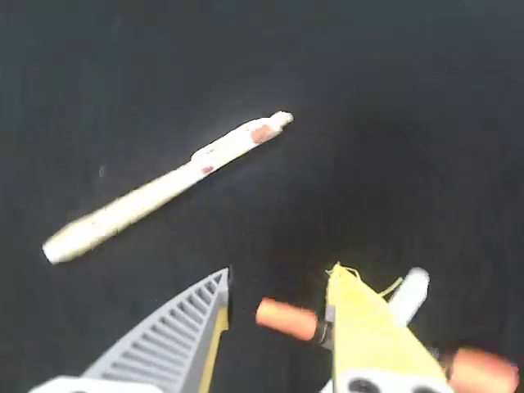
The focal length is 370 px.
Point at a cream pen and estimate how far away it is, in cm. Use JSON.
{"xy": [164, 190], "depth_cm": 19.4}
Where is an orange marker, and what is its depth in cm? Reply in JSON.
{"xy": [286, 318], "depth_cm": 18.9}
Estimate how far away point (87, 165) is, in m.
0.194
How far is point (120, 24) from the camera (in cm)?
21.3
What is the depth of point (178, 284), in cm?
18.7
